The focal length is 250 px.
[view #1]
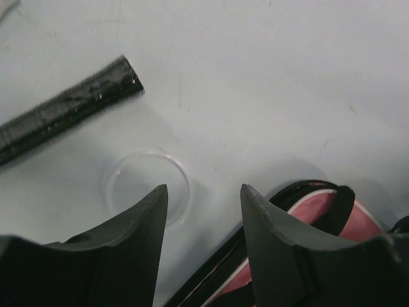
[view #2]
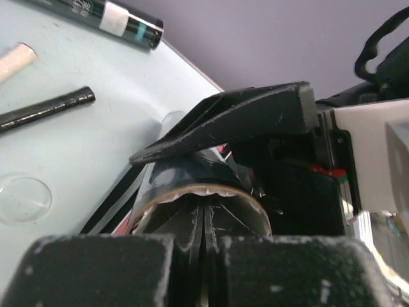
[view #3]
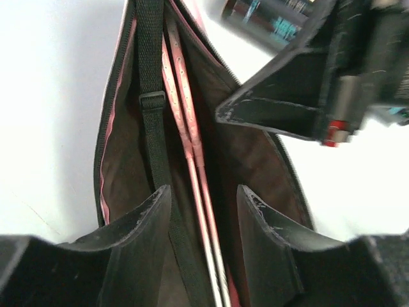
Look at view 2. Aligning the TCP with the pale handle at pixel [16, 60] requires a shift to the left.
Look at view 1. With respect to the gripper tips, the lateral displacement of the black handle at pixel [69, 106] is 0.091 metres left.
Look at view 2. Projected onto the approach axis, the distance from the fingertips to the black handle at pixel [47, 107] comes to 0.207 metres.
